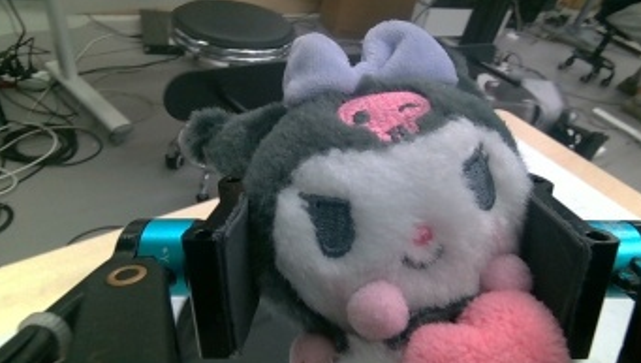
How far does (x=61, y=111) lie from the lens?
142.3 centimetres

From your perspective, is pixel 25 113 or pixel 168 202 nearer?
pixel 168 202

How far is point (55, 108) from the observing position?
1435 millimetres

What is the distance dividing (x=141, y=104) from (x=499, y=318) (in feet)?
5.438

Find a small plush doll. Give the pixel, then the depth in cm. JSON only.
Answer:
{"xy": [388, 222], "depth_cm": 8.4}

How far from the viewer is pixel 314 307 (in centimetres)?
8.9

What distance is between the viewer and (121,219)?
1123 millimetres

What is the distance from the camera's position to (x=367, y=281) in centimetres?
8.5

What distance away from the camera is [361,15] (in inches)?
92.99

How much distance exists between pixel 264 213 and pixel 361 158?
2.5cm

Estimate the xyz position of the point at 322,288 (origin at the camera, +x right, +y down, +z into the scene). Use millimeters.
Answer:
(1, 23, 86)

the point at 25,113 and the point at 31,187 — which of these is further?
the point at 25,113

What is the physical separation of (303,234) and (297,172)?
0.014 meters

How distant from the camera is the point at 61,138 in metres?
1.325

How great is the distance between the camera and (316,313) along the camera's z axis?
91mm

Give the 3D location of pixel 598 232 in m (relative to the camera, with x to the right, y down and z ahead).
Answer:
(0.054, 0.010, 0.075)

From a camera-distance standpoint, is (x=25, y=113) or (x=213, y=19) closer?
(x=213, y=19)

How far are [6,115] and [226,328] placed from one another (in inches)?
63.61
